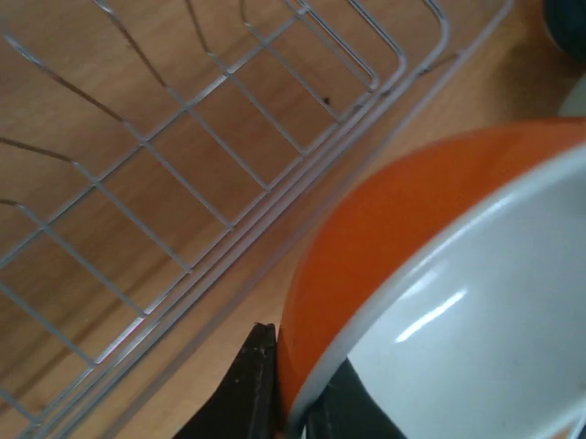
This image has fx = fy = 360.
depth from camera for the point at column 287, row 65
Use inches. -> Its depth is about 9.2 in.
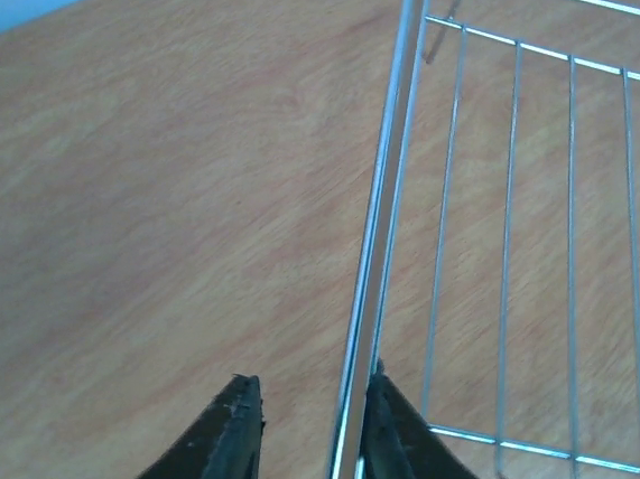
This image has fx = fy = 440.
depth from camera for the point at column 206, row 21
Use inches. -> Its depth is about 9.2 in.
